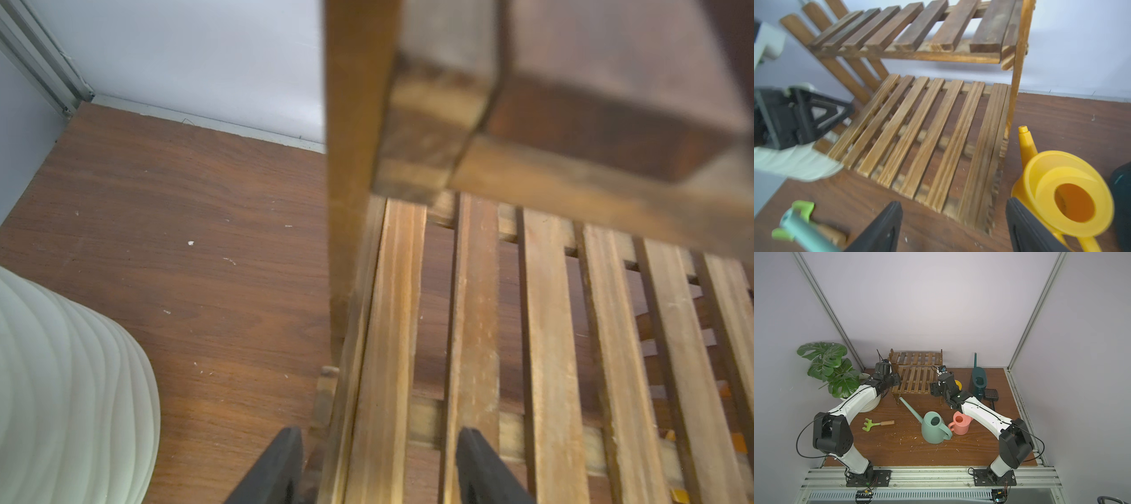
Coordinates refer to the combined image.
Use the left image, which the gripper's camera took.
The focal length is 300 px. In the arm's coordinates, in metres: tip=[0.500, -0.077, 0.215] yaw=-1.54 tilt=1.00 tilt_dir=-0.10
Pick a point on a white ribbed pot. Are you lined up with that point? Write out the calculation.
White ribbed pot: at (43, 389)
Going straight down, the gripper lands at: (334, 441)
Gap right in the picture ≈ -0.126 m
Gap up in the picture ≈ 0.014 m
Picture right, in the arm's axes = (cos(yaw), sin(yaw)) = (cos(-1.54), sin(-1.54)) = (0.031, -1.000)
Picture up, in the arm's axes = (-sin(yaw), cos(yaw)) = (1.000, 0.031)
Move = gap right · picture right + gap up · picture up = -0.126 · (0.031, -1.000) + 0.014 · (1.000, 0.031) = (0.010, 0.126) m
New position = tip + move = (0.500, -0.077) + (0.010, 0.126) = (0.510, 0.049) m
Length of the move = √(0.010² + 0.126²) = 0.126 m
Lined up (within 0.02 m)? 0.126 ≥ 0.02, so no
